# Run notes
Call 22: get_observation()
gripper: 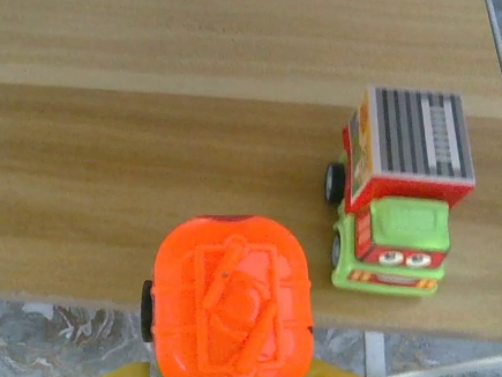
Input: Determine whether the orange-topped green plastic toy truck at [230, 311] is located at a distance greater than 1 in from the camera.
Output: yes
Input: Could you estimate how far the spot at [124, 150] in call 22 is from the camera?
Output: 6.1 in
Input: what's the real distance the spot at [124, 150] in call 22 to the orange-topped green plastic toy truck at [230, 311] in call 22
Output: 4.1 in
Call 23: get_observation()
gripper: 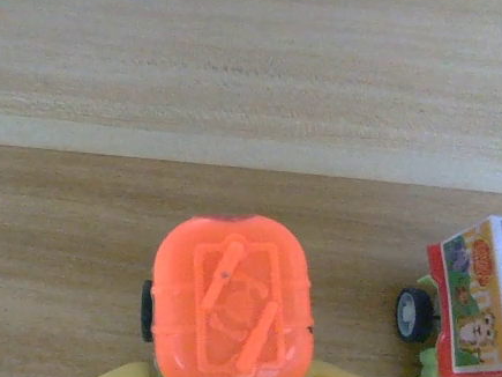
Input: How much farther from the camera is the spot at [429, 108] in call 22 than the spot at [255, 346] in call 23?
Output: 2.5 in
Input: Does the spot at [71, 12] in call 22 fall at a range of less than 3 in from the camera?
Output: no
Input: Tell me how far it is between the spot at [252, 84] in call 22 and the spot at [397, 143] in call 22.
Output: 2.7 in
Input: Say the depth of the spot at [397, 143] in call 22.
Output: 4.7 in
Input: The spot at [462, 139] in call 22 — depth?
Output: 4.8 in
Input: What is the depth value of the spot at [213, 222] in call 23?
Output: 2.7 in
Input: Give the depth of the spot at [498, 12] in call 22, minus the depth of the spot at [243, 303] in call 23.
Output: 14.6 in
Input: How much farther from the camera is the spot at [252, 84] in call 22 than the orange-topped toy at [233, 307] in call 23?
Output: 4.2 in
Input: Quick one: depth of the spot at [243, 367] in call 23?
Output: 2.4 in
